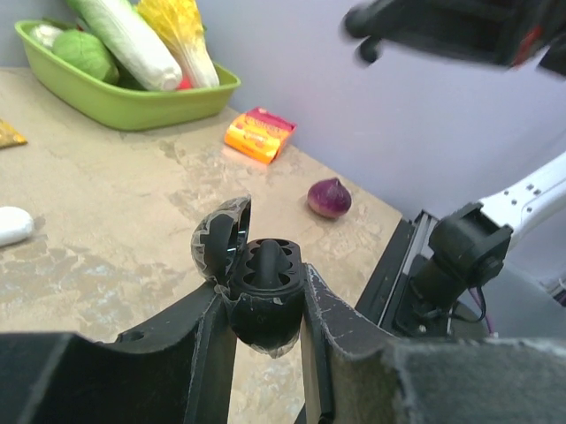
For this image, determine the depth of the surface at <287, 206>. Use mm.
580 millimeters from the camera.
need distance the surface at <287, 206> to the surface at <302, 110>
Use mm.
approx 309 millimeters
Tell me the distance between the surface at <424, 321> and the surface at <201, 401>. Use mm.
Straight line: 449 millimeters.
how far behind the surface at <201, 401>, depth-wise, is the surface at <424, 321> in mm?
388 millimeters more distance.
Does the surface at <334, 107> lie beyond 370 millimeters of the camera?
yep
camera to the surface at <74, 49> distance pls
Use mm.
Approximately 513 millimeters.
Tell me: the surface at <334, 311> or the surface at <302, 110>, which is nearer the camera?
The surface at <334, 311> is nearer.
